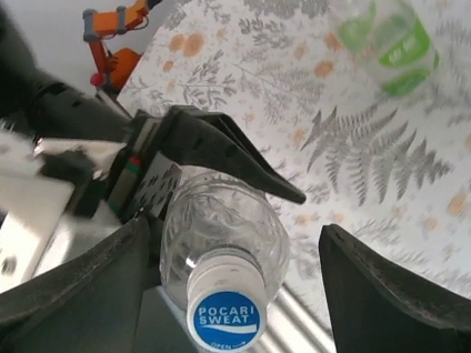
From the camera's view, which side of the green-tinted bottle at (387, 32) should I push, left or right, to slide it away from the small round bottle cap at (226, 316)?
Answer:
left
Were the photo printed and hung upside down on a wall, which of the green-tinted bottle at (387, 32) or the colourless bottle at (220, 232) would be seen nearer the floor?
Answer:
the green-tinted bottle
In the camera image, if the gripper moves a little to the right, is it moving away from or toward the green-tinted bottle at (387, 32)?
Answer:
toward
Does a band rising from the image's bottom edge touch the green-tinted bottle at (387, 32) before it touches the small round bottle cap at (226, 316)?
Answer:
no
